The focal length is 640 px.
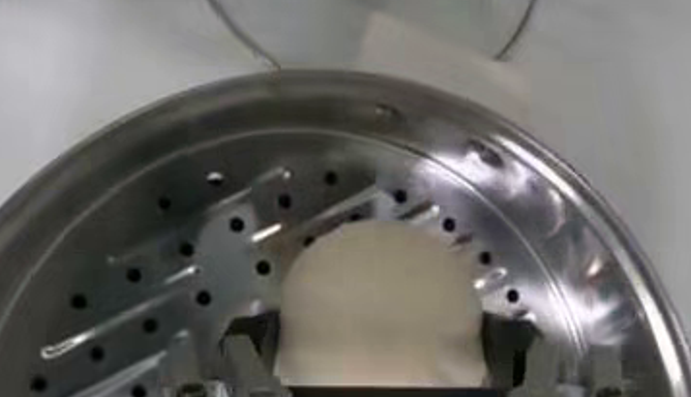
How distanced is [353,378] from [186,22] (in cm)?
31.8

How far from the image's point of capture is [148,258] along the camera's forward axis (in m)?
0.281

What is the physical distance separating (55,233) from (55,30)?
22.9 centimetres

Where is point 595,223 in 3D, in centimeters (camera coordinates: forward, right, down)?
(24.7, 9.8, 1.0)

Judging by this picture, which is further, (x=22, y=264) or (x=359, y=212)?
(x=359, y=212)

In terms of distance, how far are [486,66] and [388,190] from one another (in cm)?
21.5

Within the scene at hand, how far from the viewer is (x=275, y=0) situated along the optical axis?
455 mm

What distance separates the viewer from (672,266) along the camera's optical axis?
0.495 meters

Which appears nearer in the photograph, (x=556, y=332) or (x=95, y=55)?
(x=556, y=332)

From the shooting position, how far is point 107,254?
275mm

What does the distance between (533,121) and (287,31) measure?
197 millimetres

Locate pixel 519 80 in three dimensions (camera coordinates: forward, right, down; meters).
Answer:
(0.484, 0.134, -0.091)

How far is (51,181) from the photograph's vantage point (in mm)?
211

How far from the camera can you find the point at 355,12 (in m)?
0.464

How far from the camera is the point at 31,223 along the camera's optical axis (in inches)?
8.55

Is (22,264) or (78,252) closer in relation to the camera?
(22,264)

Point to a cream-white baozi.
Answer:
(372, 303)

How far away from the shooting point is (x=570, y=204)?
25.1 centimetres
